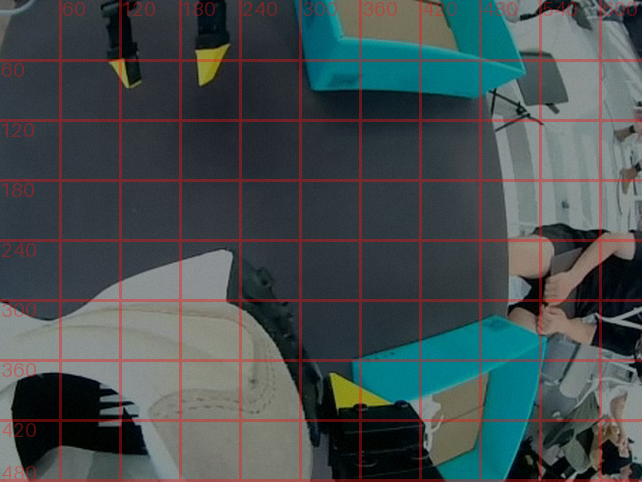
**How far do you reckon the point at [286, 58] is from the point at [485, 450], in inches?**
34.0in

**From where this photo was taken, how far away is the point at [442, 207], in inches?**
17.8in

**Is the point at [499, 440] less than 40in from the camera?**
yes

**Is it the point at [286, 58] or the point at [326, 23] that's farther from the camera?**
the point at [286, 58]

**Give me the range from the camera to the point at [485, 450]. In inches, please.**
19.0in

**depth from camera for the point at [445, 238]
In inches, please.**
18.0in

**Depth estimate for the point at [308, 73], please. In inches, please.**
15.4in

